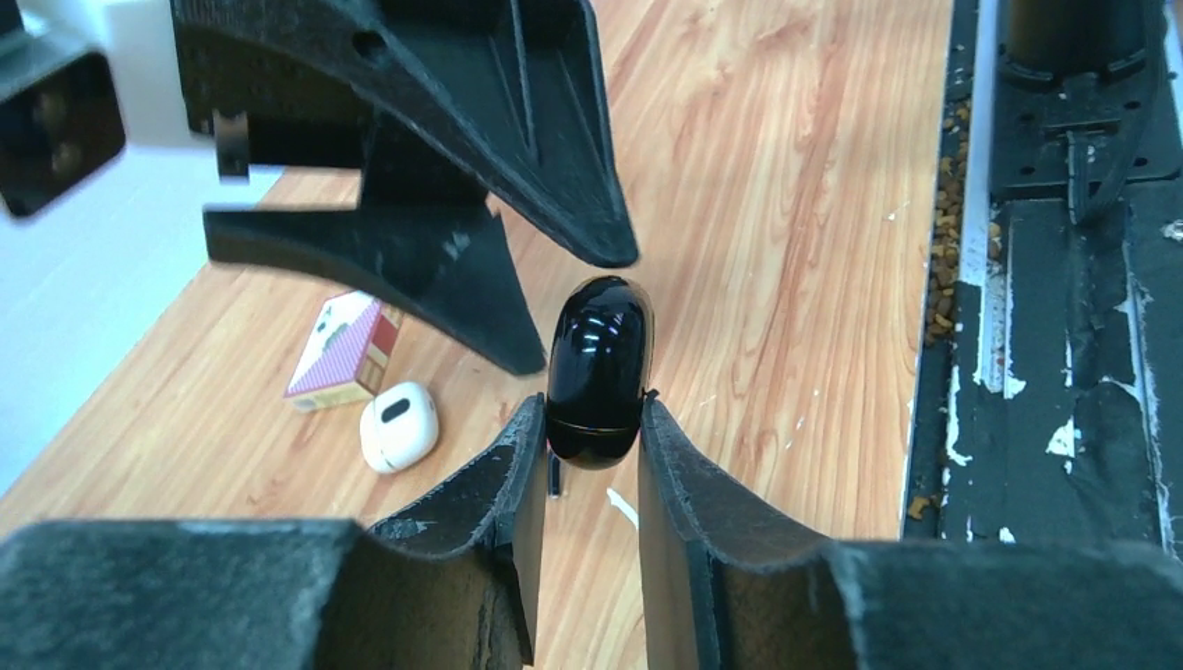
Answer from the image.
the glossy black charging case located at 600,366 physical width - 0.9 inches.
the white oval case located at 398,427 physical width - 1.8 inches.
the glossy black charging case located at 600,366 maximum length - 1.7 inches.
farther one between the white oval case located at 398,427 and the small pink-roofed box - The small pink-roofed box.
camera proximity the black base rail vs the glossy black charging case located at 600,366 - The glossy black charging case.
